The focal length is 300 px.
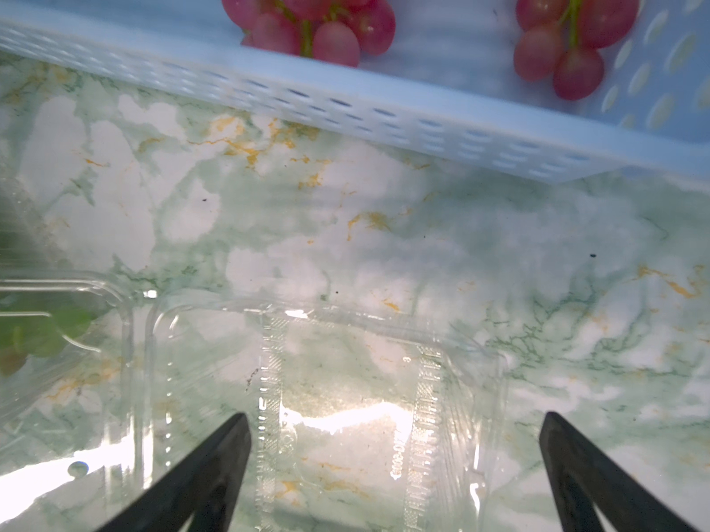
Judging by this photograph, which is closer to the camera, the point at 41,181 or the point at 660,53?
the point at 660,53

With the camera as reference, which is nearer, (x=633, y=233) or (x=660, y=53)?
(x=660, y=53)

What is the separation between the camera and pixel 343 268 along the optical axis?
159 mm

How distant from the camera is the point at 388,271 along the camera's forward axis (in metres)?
0.15

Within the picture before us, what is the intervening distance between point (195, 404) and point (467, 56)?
0.23 m

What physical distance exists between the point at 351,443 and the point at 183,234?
145 millimetres

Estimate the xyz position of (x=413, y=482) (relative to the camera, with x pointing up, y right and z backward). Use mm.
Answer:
(-110, 33, -160)

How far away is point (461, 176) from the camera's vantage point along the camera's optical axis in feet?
0.46

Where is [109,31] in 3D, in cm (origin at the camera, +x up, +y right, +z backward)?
(5.4, -5.9, -7.9)

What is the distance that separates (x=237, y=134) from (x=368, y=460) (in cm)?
18.0

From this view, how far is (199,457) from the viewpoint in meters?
0.09

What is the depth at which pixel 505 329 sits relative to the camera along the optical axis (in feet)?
0.46

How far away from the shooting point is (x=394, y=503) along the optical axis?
0.539ft

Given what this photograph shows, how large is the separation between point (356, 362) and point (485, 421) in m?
0.07

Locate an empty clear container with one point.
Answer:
[359,367]

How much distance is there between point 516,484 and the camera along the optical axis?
0.15m

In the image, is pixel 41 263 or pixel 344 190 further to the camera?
pixel 41 263

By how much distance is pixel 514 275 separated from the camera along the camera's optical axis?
0.14 metres
